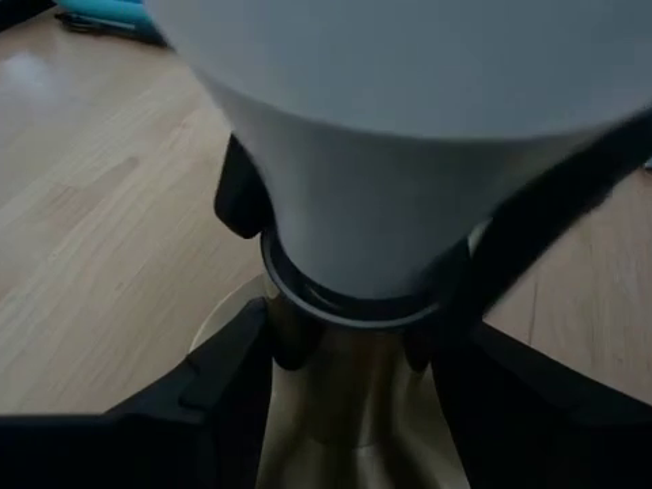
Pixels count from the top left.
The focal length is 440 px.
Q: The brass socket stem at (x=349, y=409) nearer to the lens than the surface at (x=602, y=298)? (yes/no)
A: Yes
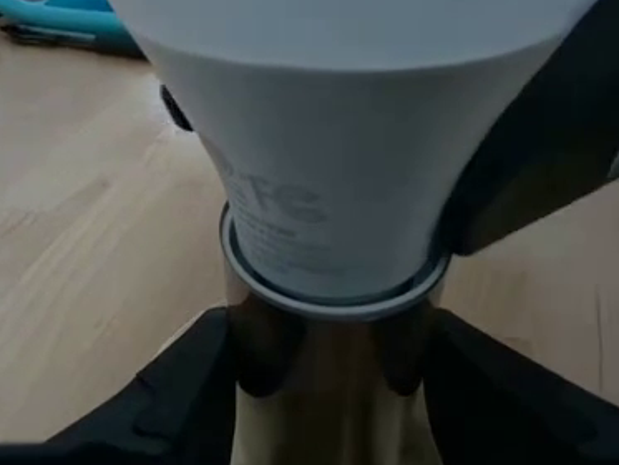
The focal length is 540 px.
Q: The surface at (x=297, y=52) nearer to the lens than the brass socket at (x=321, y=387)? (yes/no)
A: Yes
